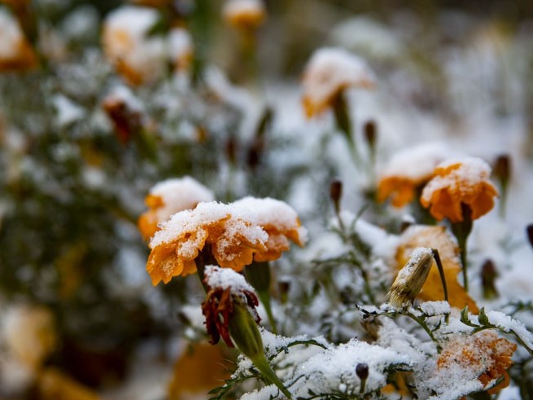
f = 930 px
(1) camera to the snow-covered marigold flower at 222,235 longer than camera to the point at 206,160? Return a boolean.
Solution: False
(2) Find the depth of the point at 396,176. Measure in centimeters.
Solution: Roughly 30.9 centimeters
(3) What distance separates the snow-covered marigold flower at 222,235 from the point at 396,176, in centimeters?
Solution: Roughly 8.5 centimeters
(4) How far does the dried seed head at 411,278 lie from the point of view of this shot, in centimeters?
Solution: Roughly 24.6 centimeters
